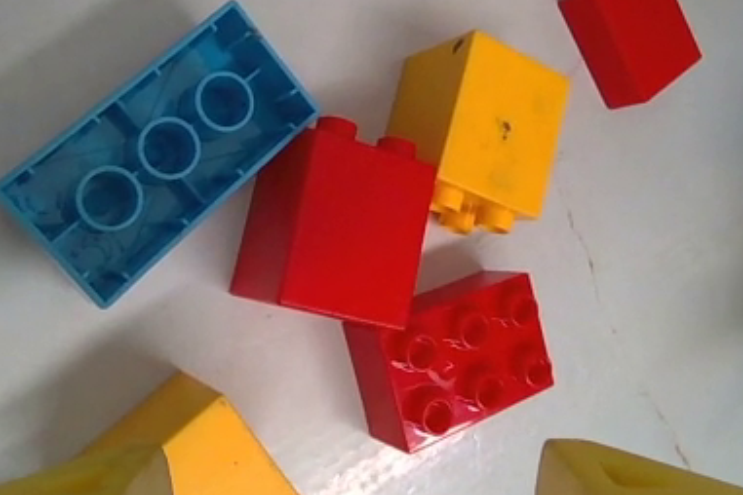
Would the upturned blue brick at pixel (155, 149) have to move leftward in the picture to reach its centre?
No
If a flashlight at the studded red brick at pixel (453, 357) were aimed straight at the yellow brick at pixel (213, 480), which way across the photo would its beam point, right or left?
Left
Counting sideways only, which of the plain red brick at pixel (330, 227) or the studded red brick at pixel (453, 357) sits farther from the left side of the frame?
The studded red brick
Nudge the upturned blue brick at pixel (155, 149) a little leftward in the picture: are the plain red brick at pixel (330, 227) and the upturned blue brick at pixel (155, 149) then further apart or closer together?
Further apart
